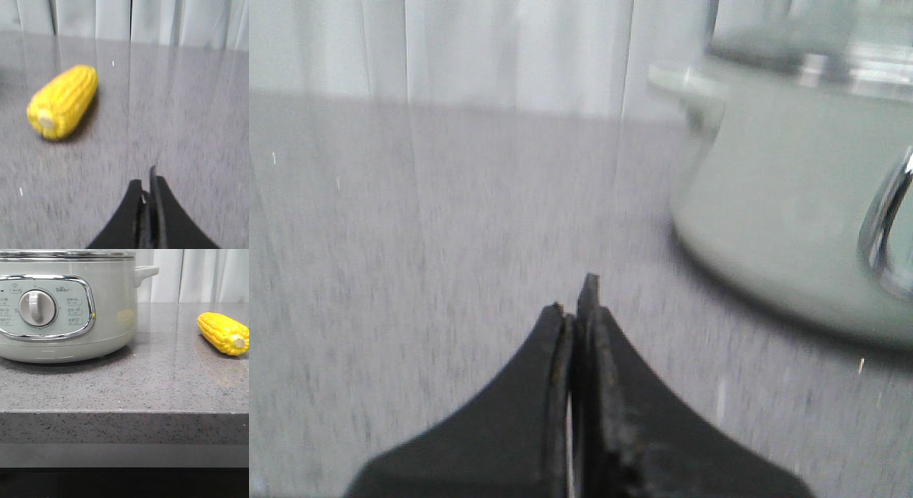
Looking through the camera, the corn located at (65, 102) is about 30.7cm away.
From the lens, the spot at (38, 230) is about 21.3cm away.
The spot at (53, 150) lies at roughly 30.3cm from the camera.
The estimated depth of the spot at (127, 207) from the camera is 9.1cm.
Measured in 3D, the distance from the corn located at (65, 102) to the spot at (53, 150) is 5.1cm.
